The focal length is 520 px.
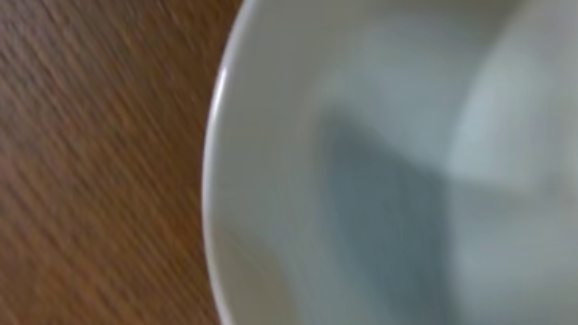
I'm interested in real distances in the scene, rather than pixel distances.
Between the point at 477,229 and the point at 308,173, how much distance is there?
0.04 m

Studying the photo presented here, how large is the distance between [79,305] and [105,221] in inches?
0.85

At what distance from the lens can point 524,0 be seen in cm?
10.4

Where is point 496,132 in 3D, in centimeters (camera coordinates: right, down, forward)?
(4.5, -0.7, 10.8)

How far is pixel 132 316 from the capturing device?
12.4 centimetres

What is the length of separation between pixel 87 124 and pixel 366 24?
0.205 ft

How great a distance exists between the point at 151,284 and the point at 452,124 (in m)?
0.08

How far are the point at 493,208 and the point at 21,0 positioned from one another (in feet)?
0.35

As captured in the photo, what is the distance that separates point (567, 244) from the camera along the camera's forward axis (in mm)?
111

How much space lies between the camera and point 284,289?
0.12m

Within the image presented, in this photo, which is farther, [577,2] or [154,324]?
[154,324]

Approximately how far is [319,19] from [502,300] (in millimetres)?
76

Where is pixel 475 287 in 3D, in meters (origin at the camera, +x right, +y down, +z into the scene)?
(0.044, 0.030, 0.115)

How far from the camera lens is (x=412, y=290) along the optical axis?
116 mm

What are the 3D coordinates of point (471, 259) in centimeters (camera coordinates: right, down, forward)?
(4.2, 2.2, 11.4)

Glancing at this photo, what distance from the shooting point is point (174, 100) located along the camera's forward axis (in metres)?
0.12

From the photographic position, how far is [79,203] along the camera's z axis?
0.12m

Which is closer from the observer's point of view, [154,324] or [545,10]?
[545,10]

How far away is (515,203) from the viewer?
4.34 inches

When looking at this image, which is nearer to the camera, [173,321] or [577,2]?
[577,2]

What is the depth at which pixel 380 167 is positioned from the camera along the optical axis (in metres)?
0.11
